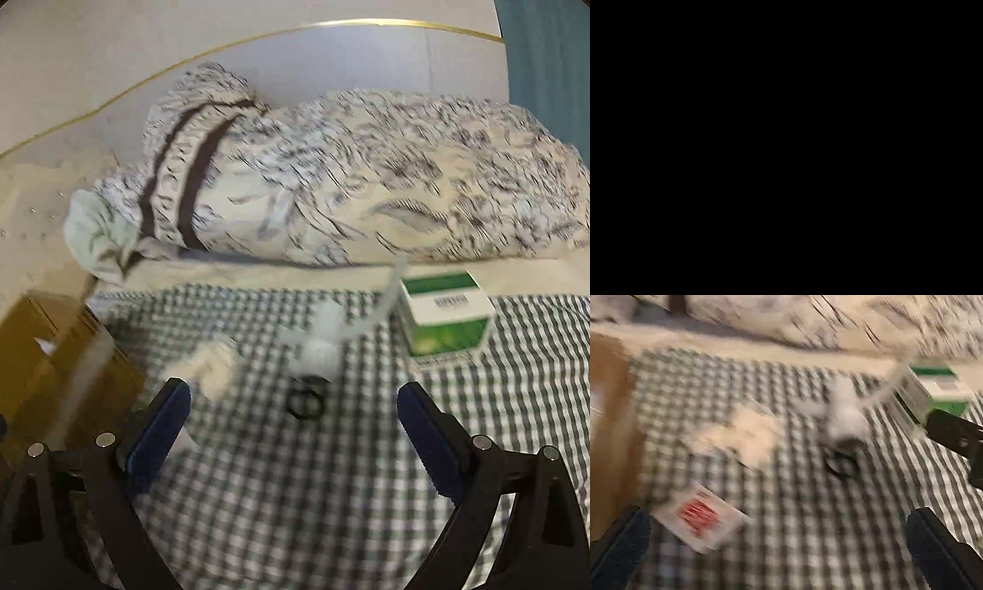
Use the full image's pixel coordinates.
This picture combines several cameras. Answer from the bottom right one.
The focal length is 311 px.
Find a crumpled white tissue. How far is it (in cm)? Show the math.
Location: (739, 436)
Opposite edges: (728, 454), (741, 404)
Apparent size = √((741 - 728)² + (454 - 404)²) = 52 px
Real size ≈ 5.5 cm
Depth = focal length × real size / apparent size = 311 × 5.5 / 52 = 32.9 cm
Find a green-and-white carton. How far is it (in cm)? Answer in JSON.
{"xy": [936, 390], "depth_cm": 35.2}
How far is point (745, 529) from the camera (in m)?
0.271
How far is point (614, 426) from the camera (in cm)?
18.9
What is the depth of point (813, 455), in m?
0.351
